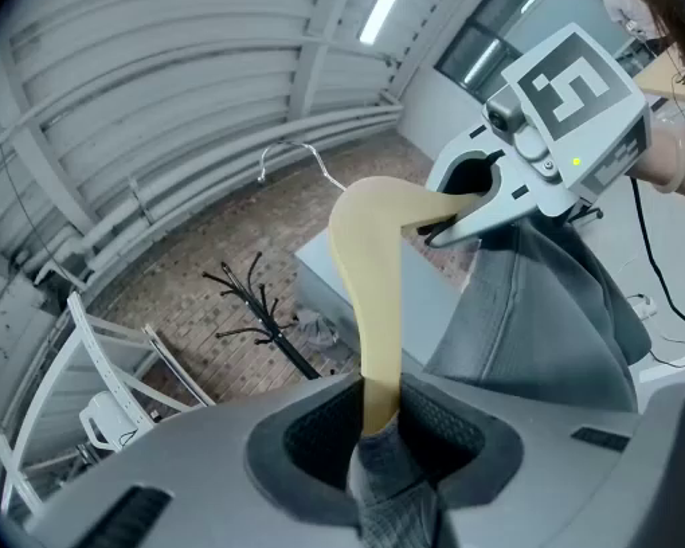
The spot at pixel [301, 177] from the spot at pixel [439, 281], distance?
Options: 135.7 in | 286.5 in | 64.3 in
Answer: 64.3 in
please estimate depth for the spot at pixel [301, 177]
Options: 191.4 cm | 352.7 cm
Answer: 191.4 cm
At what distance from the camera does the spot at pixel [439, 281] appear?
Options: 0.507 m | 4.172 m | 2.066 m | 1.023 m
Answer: 1.023 m
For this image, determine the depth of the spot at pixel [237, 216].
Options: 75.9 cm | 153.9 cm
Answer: 153.9 cm
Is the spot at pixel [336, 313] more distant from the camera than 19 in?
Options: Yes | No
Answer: Yes
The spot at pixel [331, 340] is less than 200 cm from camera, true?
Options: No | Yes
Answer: Yes
